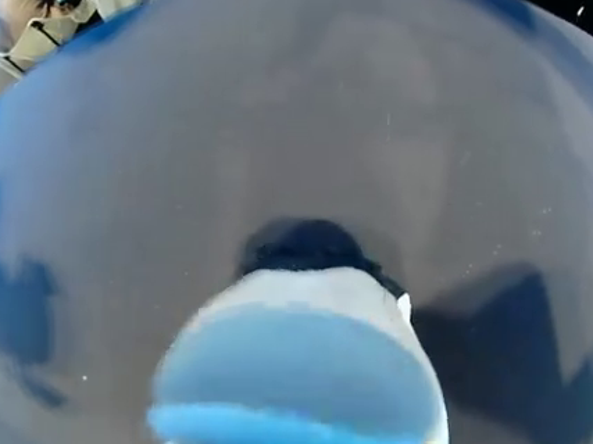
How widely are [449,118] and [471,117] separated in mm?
18

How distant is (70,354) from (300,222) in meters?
0.200

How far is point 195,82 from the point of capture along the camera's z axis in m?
0.192

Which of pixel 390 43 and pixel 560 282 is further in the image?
pixel 390 43

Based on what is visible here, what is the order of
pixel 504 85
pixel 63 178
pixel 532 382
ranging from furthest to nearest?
pixel 63 178 → pixel 504 85 → pixel 532 382

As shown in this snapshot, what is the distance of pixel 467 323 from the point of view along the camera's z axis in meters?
0.134

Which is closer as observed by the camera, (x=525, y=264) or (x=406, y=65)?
(x=525, y=264)

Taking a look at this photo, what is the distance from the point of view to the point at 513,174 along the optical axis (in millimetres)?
150

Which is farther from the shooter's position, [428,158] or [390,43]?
[390,43]

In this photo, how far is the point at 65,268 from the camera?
0.173 metres

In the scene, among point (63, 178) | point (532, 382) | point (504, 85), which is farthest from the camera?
point (63, 178)

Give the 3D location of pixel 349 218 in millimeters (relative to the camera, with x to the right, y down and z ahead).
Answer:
(28, -2, 155)

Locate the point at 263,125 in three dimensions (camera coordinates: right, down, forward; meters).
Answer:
(-0.021, -0.060, 0.175)

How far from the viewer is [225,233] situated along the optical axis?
16.2 cm

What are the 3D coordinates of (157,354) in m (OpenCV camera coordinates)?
(-0.085, 0.077, 0.150)

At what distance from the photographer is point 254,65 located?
0.619 ft

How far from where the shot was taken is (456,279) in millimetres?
141

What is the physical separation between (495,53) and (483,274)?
18.8 centimetres

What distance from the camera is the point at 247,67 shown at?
0.189m

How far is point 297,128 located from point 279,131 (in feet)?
0.036

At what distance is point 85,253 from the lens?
17.3 centimetres

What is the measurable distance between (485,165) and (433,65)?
0.083m

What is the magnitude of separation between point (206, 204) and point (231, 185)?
18 millimetres
